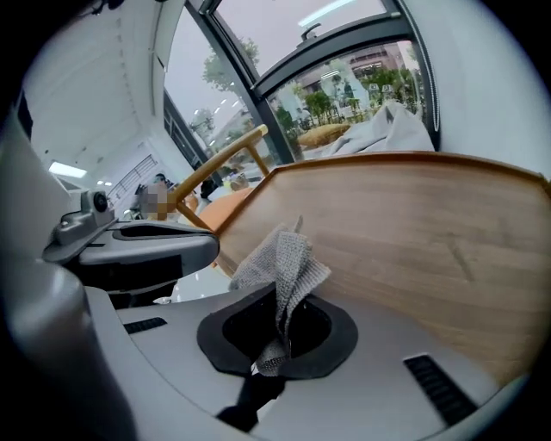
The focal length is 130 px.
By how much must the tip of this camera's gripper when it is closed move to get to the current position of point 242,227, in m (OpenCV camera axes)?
(-0.072, -0.036, 0.152)

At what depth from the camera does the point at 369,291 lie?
0.294 ft

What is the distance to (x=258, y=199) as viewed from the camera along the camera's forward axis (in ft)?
1.012

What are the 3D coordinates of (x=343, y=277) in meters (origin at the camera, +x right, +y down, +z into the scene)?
(0.058, 0.055, 0.110)

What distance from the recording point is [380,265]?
9.8 cm

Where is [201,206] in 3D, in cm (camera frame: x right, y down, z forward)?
(-139.9, -22.6, 205.7)

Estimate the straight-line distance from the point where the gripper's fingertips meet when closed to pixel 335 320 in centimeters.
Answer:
6.3

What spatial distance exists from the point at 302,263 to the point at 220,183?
2.371 meters

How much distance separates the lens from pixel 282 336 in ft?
0.260

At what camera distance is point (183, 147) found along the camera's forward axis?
6.573ft

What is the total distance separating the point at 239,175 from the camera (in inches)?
50.10

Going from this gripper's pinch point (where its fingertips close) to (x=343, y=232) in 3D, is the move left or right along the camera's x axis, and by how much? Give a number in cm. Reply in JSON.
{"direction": "right", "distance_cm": 7.8}

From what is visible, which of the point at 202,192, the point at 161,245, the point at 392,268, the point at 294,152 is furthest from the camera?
the point at 202,192

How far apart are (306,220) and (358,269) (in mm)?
95

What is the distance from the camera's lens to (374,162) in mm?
191

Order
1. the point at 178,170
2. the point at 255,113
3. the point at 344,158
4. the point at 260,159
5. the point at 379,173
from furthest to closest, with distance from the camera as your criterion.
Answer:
the point at 178,170, the point at 255,113, the point at 260,159, the point at 344,158, the point at 379,173

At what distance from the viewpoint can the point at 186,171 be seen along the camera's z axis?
2.507m

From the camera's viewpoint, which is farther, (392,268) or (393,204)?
(393,204)

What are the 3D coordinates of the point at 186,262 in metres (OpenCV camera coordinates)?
(-0.067, 0.030, 0.077)

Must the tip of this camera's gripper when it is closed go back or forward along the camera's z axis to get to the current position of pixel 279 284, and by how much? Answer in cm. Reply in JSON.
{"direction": "back", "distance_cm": 2.2}

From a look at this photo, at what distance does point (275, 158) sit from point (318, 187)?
78.8cm

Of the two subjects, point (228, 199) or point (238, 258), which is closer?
point (238, 258)

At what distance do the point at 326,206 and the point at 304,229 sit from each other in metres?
0.049

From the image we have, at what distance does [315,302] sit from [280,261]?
0.037m

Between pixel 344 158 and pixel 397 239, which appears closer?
pixel 397 239

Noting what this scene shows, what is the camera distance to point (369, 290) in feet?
0.295

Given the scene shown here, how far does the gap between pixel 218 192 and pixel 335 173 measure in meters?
2.112
